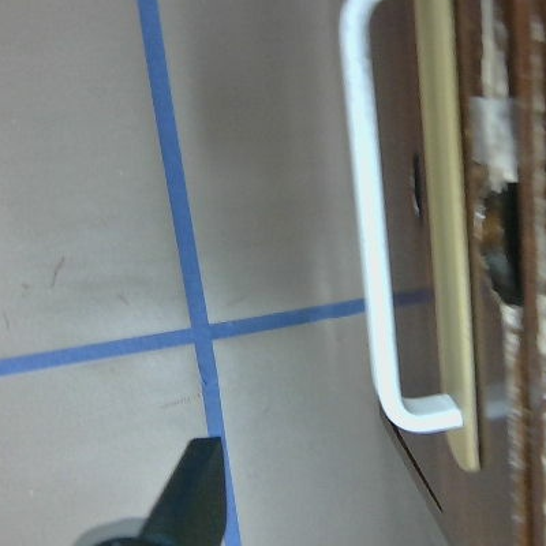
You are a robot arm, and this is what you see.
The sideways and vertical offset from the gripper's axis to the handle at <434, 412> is 14 millimetres to the right and 24 millimetres down.
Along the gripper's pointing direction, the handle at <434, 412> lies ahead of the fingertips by 78 millimetres.
